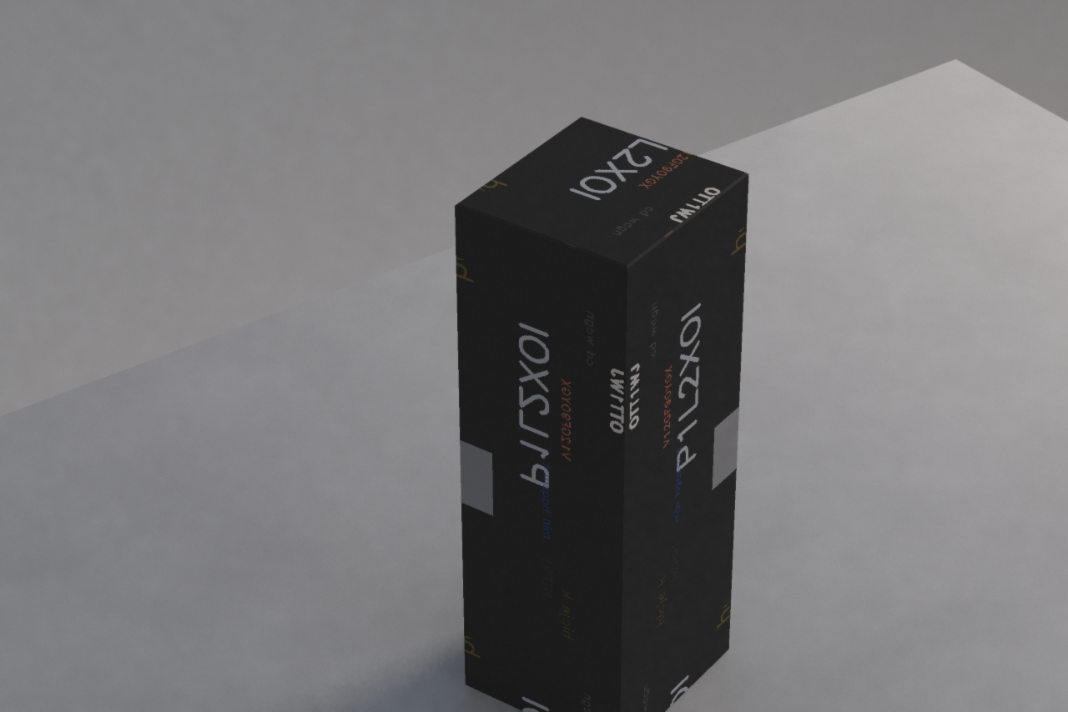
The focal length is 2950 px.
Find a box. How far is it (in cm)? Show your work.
Pixel: (599, 420)
Edge pixels: (459, 410), (738, 422)
Apparent span = sqrt((738 - 459)^2 + (422 - 410)^2) = 279 px
True span: about 10.1 cm
Distance = focal length * true span / apparent span = 2950 * 10.1 / 279 = 106.8 cm
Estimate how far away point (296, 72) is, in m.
2.967
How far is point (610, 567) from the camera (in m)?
1.009
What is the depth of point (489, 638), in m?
1.065
